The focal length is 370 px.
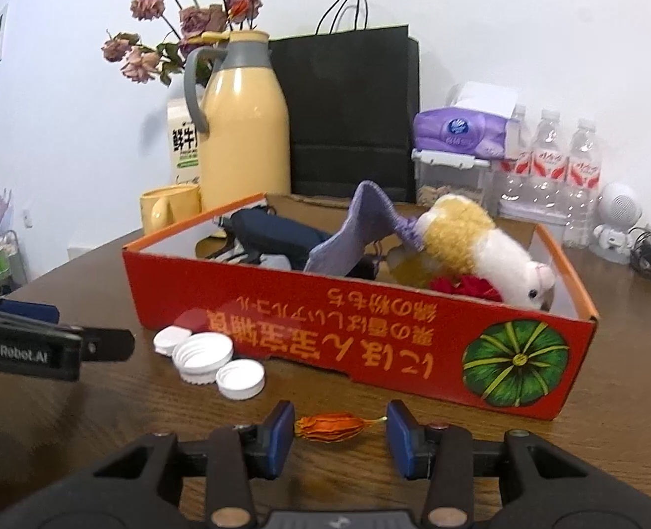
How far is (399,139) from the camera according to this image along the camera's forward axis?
1.729 ft

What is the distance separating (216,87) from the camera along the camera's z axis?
463 millimetres

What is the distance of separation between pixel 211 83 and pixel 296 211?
0.241 metres

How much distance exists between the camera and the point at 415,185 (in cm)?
55.1

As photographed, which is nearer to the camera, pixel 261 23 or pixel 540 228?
pixel 540 228

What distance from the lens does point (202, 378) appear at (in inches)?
8.61

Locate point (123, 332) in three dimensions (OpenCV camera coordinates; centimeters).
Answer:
(-11.3, 3.4, 18.0)

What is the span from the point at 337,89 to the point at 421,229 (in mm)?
387

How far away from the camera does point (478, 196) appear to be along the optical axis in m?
0.490

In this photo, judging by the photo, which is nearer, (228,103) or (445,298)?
(445,298)

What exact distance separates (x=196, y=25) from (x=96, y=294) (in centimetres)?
43.7

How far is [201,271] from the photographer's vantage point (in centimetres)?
23.1

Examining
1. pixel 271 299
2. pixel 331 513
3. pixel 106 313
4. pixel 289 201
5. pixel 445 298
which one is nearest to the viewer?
pixel 331 513

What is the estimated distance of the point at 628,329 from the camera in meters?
0.273

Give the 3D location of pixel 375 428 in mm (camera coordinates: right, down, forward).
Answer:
(27, 87, 182)

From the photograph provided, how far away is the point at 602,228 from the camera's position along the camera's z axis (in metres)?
0.503

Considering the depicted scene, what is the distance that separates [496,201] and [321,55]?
0.366 metres

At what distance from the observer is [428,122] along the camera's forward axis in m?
0.489

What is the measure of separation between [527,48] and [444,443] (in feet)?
2.188

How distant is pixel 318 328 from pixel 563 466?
16.2 cm

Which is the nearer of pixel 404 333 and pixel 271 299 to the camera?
pixel 404 333

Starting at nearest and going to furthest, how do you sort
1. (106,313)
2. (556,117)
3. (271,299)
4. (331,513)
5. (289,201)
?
1. (331,513)
2. (271,299)
3. (106,313)
4. (289,201)
5. (556,117)

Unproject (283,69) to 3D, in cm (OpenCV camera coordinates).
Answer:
(-7.5, -34.1, 57.4)
